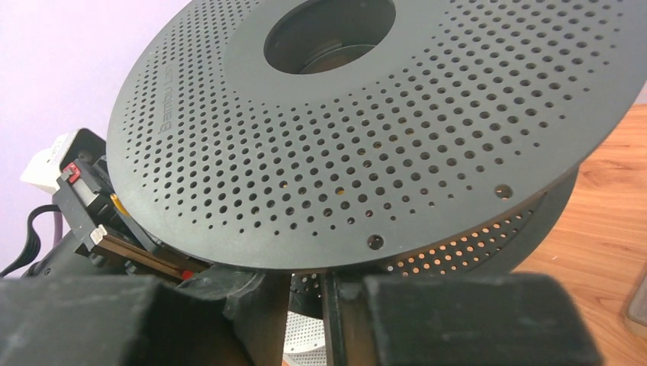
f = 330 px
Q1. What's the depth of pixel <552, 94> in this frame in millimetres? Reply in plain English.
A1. From the lens, pixel <552, 94> is about 79 millimeters away.

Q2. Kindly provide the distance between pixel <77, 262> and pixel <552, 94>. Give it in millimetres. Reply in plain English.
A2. As the crow flies, pixel <77, 262> to pixel <552, 94> is 203 millimeters.

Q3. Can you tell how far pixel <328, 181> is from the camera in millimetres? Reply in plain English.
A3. From the lens, pixel <328, 181> is about 84 millimeters away.

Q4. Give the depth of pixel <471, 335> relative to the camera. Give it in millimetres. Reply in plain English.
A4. The camera depth at pixel <471, 335> is 30 millimeters.

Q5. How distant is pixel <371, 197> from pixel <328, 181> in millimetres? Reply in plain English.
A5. The 3D distance between pixel <328, 181> and pixel <371, 197> comes to 12 millimeters.

